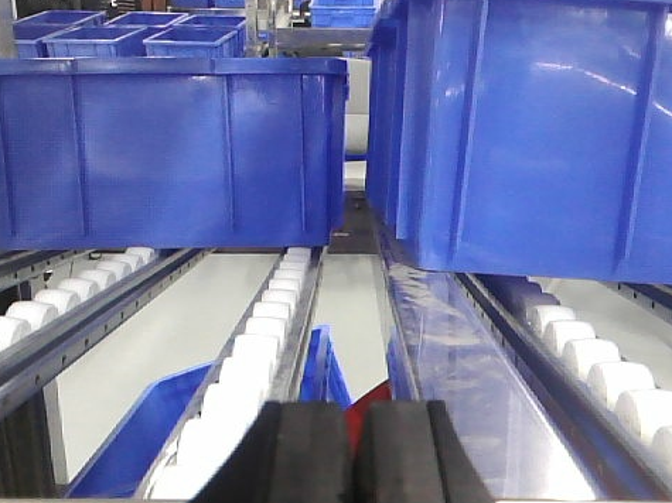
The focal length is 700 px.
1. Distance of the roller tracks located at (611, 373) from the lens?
Approximately 31.8 cm.
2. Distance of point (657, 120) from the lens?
Approximately 41.0 cm.
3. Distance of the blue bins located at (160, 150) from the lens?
Approximately 61.5 cm.
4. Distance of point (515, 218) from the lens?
Approximately 42.4 cm.
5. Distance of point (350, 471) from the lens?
Approximately 9.1 cm.
